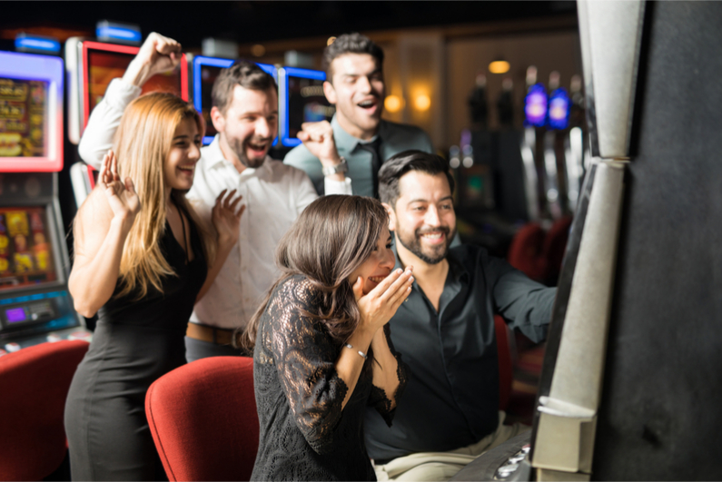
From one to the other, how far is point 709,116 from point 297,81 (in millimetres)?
2221

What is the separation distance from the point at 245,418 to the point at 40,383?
69 centimetres

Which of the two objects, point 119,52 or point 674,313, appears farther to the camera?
point 119,52

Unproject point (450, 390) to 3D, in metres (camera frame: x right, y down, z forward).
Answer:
(0.26, 0.43, 1.66)

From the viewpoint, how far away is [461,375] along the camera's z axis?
1.67 metres

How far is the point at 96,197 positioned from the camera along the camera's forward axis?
1.56m

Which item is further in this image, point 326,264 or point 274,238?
point 274,238

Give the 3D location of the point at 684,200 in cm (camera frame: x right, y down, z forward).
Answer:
(38, -5, 68)

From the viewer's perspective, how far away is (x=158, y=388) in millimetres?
1353

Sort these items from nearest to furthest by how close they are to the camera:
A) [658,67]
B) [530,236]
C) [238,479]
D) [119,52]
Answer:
[658,67]
[238,479]
[119,52]
[530,236]

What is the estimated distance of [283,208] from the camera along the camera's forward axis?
1.98m

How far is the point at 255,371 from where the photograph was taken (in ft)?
4.11

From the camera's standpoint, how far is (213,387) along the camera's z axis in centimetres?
145

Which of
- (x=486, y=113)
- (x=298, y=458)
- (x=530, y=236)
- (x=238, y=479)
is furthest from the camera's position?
(x=486, y=113)

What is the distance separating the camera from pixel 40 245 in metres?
2.45

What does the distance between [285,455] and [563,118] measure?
7.20 meters

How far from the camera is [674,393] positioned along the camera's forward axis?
2.27 feet

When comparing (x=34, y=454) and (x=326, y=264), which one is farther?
(x=34, y=454)

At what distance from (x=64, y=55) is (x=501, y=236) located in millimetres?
4460

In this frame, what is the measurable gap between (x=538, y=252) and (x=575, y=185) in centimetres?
270

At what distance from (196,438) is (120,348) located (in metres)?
0.40

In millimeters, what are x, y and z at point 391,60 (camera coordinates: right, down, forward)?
(451, -2641, 8531)

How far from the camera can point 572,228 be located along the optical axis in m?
0.71
